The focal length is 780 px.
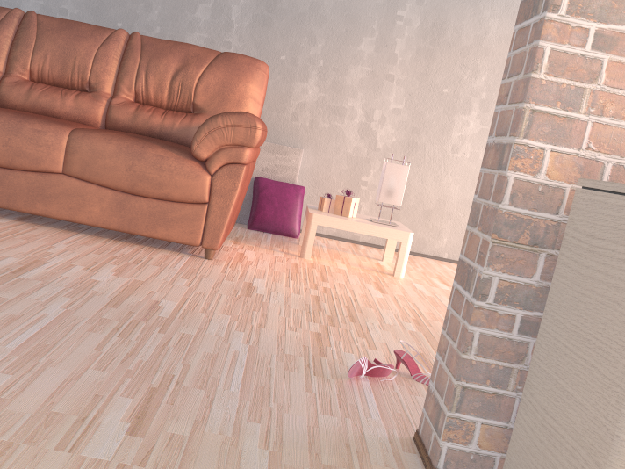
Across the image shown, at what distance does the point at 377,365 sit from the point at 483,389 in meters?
0.62

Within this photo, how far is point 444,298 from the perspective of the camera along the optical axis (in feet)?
12.0

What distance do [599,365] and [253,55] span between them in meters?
4.13

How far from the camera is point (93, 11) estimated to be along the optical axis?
491cm

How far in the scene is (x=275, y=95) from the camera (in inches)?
197

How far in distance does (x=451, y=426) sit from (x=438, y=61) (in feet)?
12.6

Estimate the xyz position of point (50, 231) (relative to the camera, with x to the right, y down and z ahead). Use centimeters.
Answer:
(-112, -1, 328)

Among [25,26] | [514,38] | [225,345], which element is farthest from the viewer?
[25,26]

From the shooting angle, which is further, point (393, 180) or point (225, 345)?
point (393, 180)

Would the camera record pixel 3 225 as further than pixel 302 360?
Yes

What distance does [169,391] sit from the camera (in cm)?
166

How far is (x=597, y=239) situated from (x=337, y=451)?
0.64 metres

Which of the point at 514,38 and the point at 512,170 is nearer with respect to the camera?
the point at 512,170

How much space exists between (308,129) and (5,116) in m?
2.17

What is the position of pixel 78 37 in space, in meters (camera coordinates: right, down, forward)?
(-1.19, -1.00, 3.97)

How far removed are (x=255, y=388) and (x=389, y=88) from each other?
3517mm

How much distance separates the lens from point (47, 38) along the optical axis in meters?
3.94

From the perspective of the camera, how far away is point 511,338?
1.47 metres

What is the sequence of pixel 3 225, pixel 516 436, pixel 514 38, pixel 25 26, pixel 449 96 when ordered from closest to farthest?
pixel 516 436 → pixel 514 38 → pixel 3 225 → pixel 25 26 → pixel 449 96

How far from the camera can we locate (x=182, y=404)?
1601 millimetres

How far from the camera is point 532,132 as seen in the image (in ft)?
4.67

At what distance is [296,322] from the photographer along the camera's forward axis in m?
2.55

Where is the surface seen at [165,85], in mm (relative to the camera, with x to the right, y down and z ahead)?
(-748, -755, 3962)
